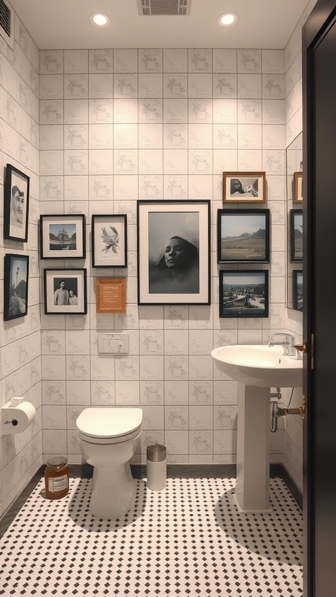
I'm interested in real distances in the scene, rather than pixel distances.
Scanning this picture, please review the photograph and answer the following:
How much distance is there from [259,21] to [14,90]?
1.47 m

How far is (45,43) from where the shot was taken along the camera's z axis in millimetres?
2469

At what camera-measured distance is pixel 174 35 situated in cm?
238

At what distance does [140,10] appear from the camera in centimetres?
212

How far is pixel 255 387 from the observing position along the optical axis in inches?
85.2

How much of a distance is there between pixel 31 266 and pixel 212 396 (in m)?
1.48

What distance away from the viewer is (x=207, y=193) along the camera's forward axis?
8.39 ft

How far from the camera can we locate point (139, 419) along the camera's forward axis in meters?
2.28

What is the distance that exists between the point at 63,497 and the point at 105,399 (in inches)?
25.0

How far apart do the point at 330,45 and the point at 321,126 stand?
20cm

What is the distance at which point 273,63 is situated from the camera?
252cm

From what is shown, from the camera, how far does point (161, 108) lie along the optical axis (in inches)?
99.9

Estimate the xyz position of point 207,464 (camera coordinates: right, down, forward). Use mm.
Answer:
(275, 1145, 2635)

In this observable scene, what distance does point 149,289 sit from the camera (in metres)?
2.57

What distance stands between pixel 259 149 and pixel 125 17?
3.66ft

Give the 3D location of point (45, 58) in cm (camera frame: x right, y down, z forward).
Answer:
(-81, -159, 254)

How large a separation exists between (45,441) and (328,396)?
2163 millimetres

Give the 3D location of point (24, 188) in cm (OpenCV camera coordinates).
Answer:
(-84, -65, 225)
